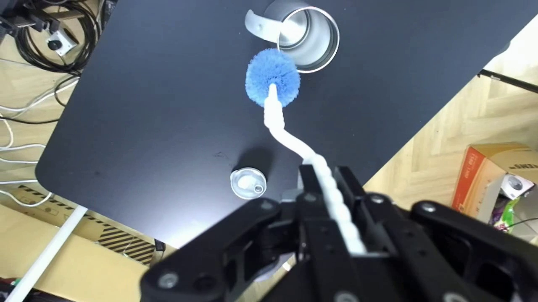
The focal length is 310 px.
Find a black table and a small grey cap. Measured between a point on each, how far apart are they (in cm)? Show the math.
Black table: at (159, 113), depth ≈ 68.2 cm
Small grey cap: at (248, 183), depth ≈ 76.7 cm
Difference in the image plane ≈ 25.1 cm
Depth difference = 76.7 − 68.2 = 8.5 cm
Distance = √(difference in the image plane² + depth difference²) = √(25.1² + 8.5²) = 26.5 cm
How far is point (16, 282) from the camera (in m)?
1.240
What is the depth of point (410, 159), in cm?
166.8
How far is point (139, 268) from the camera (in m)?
1.556
